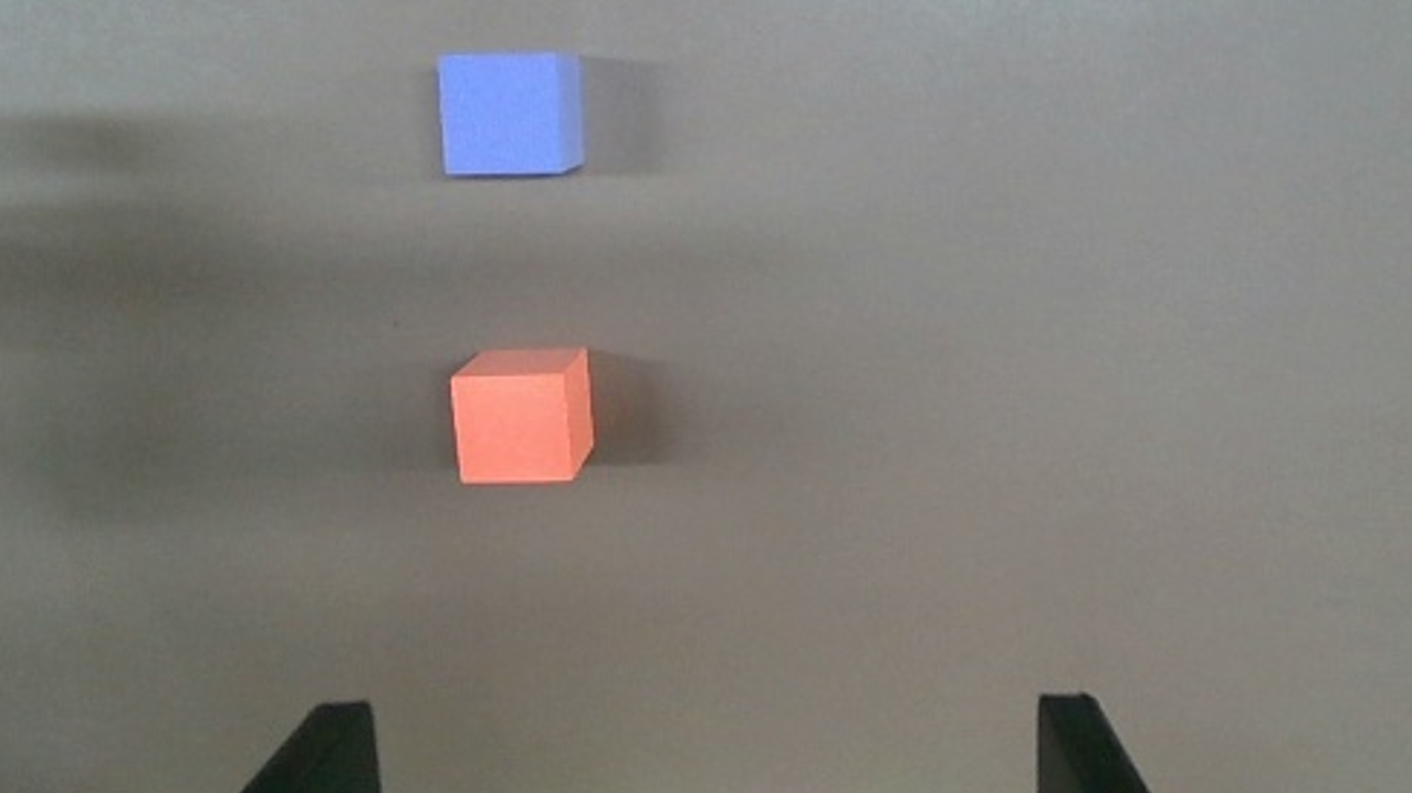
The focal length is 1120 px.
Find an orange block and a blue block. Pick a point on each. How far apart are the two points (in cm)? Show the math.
Orange block: at (522, 403), depth ≈ 59.6 cm
Blue block: at (507, 102), depth ≈ 56.1 cm
Offset in the image plane ≈ 15.4 cm
Depth offset = 59.6 − 56.1 = 3.5 cm
Distance = √(offset in the image plane² + depth offset²) = √(15.4² + 3.5²) = 15.8 cm
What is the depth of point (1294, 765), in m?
0.690
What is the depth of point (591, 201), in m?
0.631
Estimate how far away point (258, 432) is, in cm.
66.9
